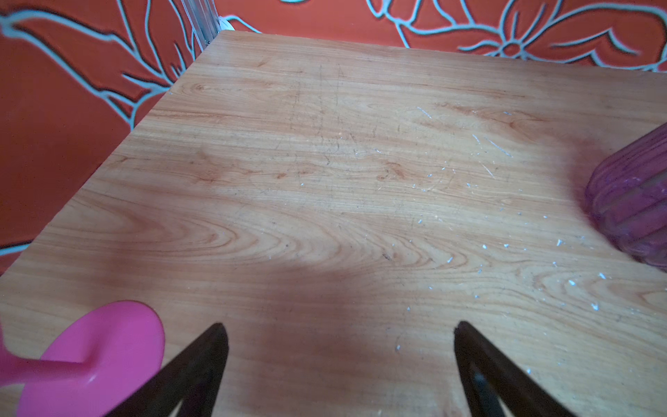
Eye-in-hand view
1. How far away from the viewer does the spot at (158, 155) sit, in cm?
Around 23.8 cm
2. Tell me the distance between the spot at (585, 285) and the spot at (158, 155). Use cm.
Around 39.1 cm
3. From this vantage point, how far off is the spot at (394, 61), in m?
Around 0.346 m
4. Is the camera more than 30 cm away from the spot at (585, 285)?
No
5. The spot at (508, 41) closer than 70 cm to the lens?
Yes
